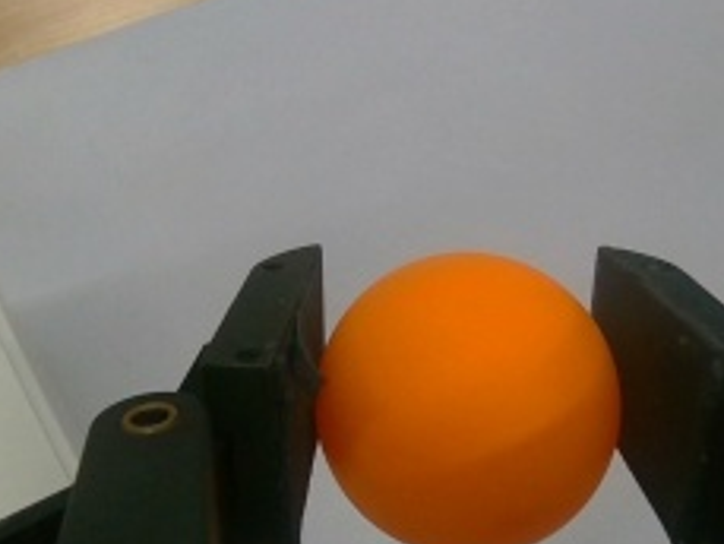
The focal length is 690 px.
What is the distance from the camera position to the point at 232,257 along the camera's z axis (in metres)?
0.275

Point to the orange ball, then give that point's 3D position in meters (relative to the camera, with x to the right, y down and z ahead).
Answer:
(466, 400), at (0.013, 0.016, 0.084)

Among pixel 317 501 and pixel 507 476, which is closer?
pixel 507 476

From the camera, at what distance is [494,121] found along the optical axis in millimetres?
321

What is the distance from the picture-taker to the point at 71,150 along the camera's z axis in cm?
29.6

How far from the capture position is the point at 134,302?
0.263 metres

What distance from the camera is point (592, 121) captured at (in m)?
0.327

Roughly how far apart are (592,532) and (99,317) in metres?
0.194

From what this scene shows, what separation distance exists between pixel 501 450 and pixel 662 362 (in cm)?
2.3

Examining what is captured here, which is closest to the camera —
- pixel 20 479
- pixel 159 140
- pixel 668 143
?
pixel 20 479

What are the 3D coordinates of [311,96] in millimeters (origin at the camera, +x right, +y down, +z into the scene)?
(-23, -81, 320)

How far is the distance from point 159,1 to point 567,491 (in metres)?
0.357

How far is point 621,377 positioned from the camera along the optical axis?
3.72 inches

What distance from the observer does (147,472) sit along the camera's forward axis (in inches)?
2.52

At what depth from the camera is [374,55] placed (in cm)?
33.6

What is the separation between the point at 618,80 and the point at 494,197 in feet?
0.342

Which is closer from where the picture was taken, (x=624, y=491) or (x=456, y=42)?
(x=624, y=491)

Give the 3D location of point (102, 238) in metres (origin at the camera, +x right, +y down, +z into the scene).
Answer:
(-0.102, -0.013, 0.276)
